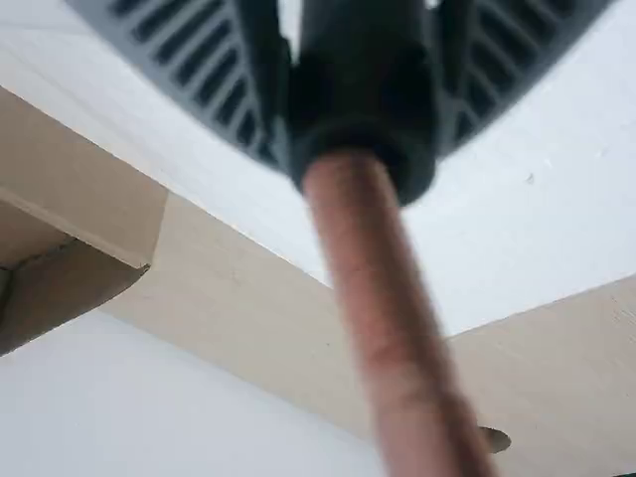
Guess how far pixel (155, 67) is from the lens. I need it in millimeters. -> 94 millimeters
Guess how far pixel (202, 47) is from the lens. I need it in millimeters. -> 98 millimeters
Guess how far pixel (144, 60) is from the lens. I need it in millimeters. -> 92 millimeters
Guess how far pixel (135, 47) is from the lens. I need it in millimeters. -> 89 millimeters
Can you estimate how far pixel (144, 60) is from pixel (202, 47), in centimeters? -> 1.3 centimeters
